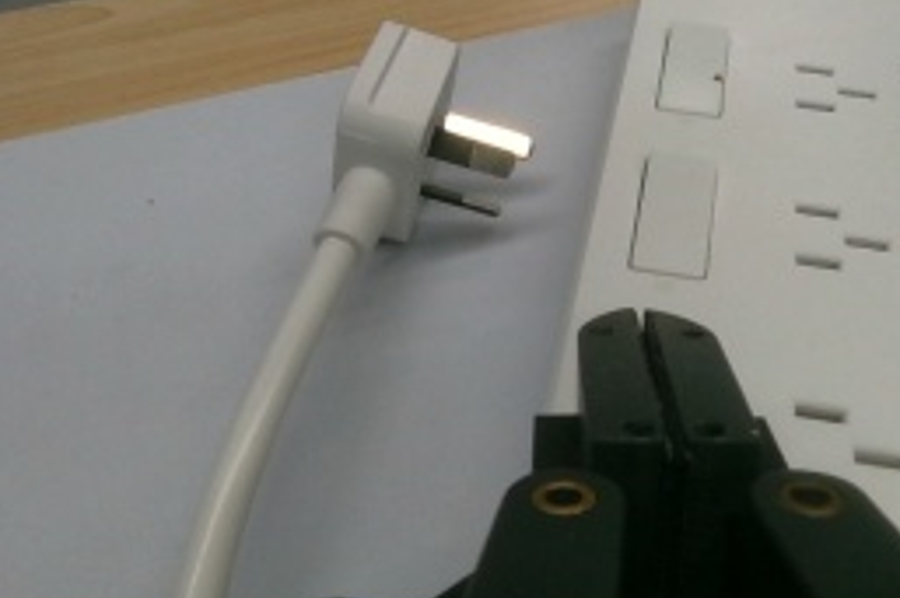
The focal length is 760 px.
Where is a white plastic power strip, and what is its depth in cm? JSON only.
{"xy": [814, 222], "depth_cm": 14.3}
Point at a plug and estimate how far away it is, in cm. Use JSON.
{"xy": [404, 134], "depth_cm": 14.5}
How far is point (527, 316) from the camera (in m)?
0.160
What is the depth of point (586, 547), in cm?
6.2
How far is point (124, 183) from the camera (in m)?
0.179
